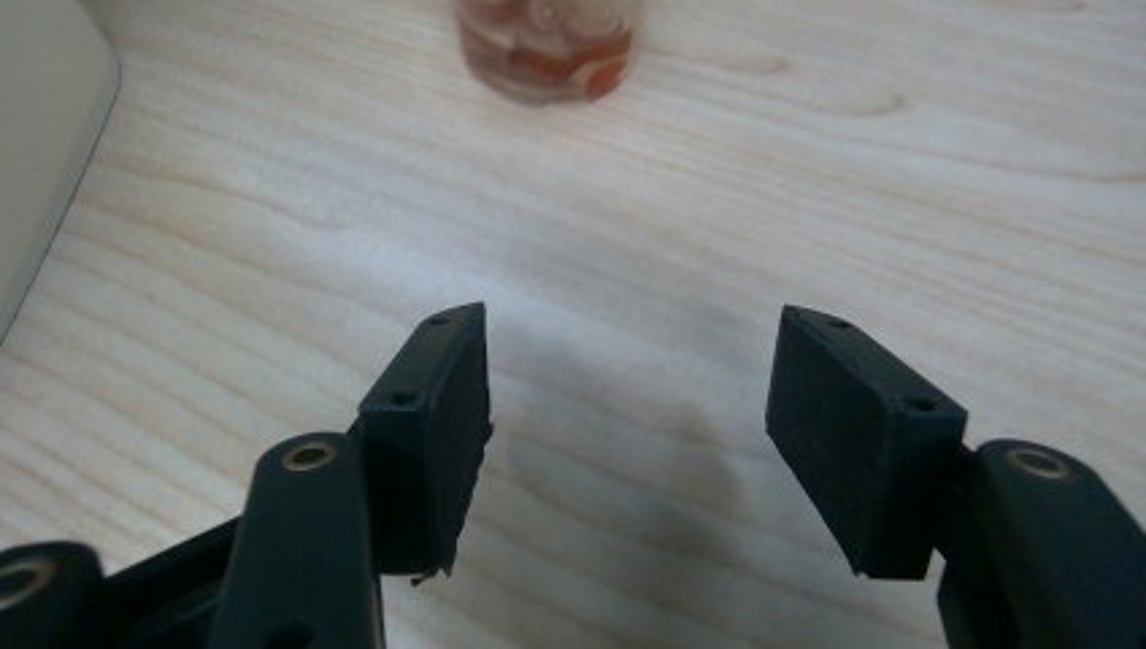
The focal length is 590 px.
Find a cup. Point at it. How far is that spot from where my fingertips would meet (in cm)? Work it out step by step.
Where the fingertips would meet: pixel (618, 358), depth ~ 11.2 cm
Cup: pixel (547, 47), depth ~ 14.4 cm
Ahead = object depth - fingertip depth = 14.4 - 11.2 = 3.2 cm
Right of the fingertips ~ -1.5 cm
Down from the fingertips ~ -7.4 cm
Total distance = sqrt(ahead**2 + right**2 + down**2) = sqrt(3.2**2 + (-1.5)**2 + (-7.4)**2) = 8.2 cm
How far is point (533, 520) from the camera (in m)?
0.114
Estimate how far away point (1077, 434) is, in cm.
12.4
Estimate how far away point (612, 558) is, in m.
0.111
